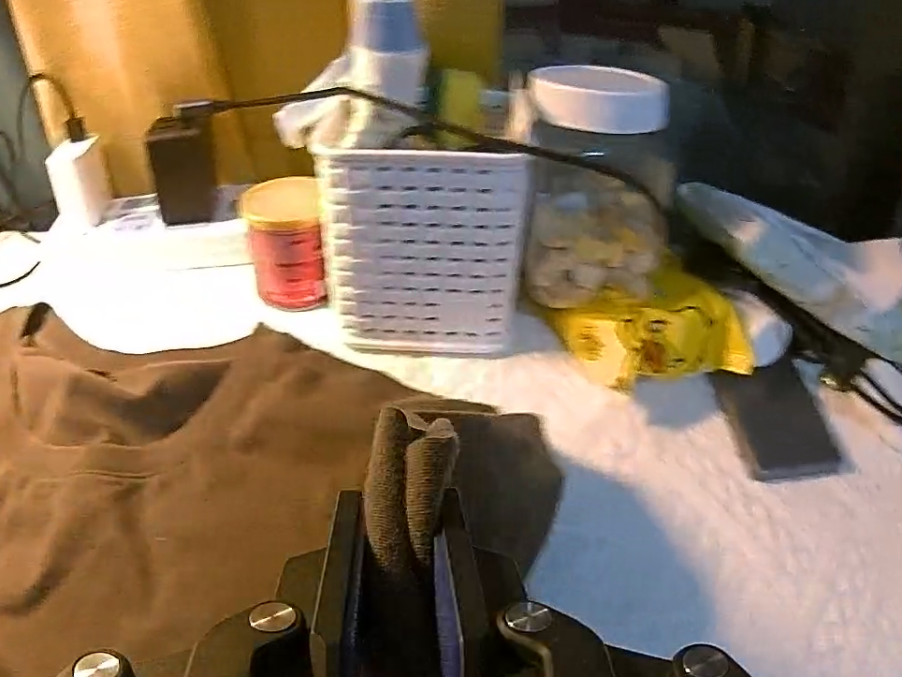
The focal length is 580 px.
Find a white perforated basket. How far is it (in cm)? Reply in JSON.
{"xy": [425, 230], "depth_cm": 25.5}
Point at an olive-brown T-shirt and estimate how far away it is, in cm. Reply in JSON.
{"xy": [14, 496], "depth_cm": 22.1}
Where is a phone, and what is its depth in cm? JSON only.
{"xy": [783, 437], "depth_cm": 24.3}
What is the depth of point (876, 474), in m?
0.223
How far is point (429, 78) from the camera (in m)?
0.270
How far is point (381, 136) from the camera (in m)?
0.238
